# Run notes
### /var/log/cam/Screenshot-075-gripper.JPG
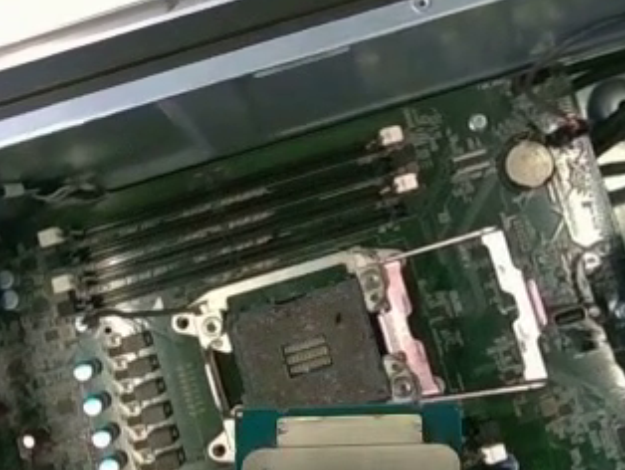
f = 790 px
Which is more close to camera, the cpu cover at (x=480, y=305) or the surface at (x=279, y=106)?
the surface at (x=279, y=106)
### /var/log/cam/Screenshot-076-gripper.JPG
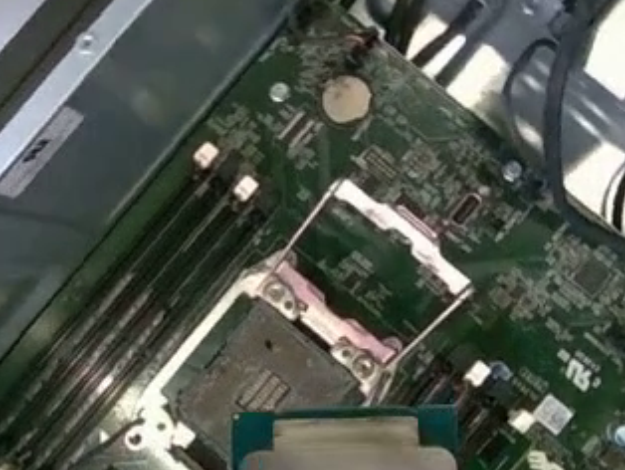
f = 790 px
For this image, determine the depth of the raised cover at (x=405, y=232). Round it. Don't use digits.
thirty-two centimetres
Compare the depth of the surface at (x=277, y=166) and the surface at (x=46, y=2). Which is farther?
the surface at (x=277, y=166)
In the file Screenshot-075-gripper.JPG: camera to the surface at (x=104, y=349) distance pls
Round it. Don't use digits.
thirty-four centimetres
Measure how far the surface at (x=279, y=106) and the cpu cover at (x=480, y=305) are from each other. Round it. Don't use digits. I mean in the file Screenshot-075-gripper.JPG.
twelve centimetres
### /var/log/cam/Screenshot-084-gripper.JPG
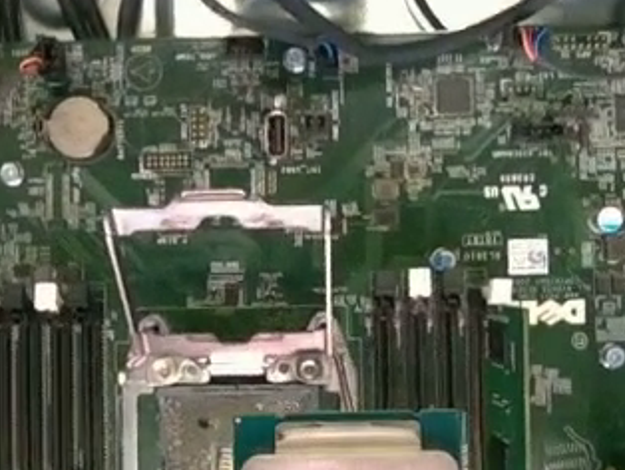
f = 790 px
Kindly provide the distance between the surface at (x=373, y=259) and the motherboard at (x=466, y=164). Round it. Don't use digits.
four centimetres
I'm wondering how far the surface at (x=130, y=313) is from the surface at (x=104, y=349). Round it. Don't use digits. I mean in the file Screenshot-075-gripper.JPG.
two centimetres
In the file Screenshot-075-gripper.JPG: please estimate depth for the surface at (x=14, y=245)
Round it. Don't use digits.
thirty-four centimetres
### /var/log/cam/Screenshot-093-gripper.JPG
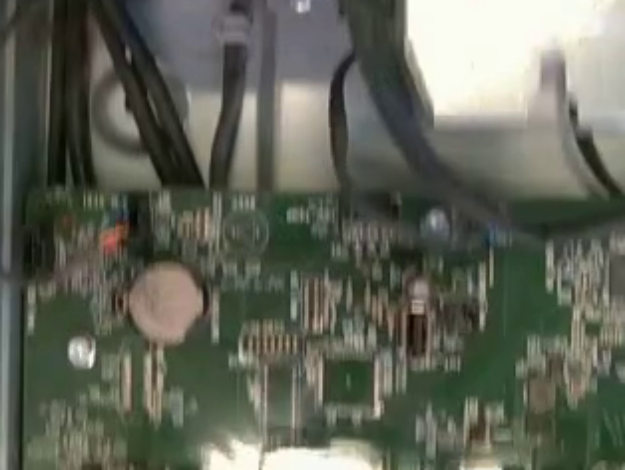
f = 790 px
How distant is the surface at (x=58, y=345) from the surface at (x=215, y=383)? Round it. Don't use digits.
four centimetres
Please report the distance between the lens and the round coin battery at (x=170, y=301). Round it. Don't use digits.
twenty-one centimetres
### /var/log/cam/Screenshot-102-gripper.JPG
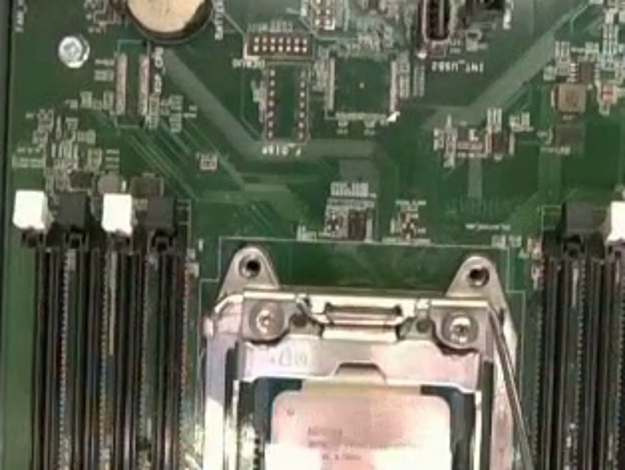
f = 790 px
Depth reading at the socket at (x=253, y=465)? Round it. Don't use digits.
nineteen centimetres
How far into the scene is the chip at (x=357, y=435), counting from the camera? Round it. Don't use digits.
nineteen centimetres
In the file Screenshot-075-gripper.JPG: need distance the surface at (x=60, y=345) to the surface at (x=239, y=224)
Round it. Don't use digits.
nine centimetres
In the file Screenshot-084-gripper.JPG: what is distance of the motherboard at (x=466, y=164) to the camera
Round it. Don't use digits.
twenty-six centimetres
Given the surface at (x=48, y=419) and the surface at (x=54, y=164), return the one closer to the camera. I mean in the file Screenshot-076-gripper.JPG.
the surface at (x=54, y=164)
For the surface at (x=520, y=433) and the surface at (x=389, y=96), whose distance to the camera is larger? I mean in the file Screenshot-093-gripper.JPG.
the surface at (x=520, y=433)
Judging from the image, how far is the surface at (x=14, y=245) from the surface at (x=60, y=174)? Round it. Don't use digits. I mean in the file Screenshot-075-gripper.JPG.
five centimetres
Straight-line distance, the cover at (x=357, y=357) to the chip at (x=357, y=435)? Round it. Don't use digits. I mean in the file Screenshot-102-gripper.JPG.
two centimetres
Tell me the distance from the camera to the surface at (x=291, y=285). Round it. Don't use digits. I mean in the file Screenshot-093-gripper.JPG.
twenty-one centimetres
